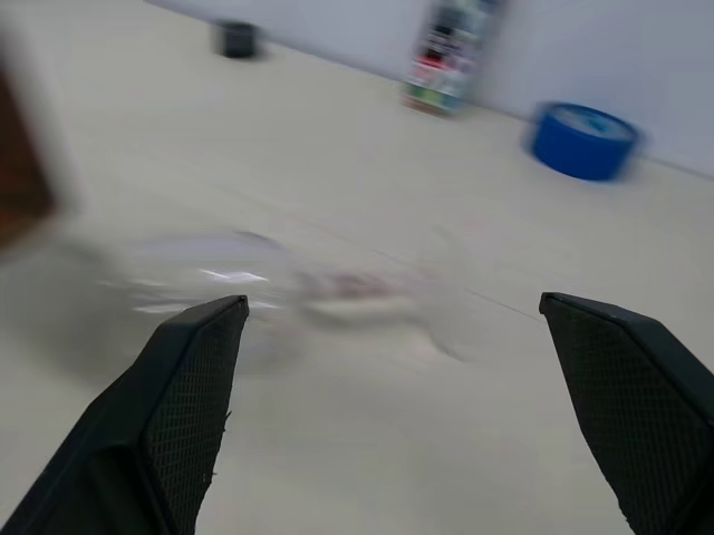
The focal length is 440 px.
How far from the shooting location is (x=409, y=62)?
61.5 centimetres

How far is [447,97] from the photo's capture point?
0.534m

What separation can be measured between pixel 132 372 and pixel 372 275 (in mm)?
241

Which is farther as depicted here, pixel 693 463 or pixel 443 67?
pixel 443 67

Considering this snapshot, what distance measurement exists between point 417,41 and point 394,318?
47.4cm

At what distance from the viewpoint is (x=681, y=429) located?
0.061 metres

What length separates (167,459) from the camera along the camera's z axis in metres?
0.062

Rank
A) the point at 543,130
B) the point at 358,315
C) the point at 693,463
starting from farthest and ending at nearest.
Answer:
1. the point at 543,130
2. the point at 358,315
3. the point at 693,463

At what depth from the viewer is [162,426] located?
6.1 cm

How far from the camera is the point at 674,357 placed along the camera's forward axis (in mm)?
67

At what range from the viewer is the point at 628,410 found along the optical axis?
0.071 metres

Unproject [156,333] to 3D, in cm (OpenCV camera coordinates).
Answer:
(-3.4, 1.1, 7.6)

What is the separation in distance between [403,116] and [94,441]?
0.540 m

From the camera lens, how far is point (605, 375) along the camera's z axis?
3.07 inches

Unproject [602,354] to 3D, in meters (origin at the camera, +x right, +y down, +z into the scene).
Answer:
(0.046, 0.016, 0.079)

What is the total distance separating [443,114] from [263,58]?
0.264 meters

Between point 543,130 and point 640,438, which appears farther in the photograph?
point 543,130

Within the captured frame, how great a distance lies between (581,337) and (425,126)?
48.4 cm

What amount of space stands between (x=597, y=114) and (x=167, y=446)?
613mm

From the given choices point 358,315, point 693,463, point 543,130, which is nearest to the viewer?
point 693,463

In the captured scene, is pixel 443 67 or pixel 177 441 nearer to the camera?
pixel 177 441

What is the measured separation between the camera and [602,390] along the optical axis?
7.9 cm

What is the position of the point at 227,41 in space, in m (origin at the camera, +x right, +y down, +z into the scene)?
(-0.165, -0.307, 0.582)
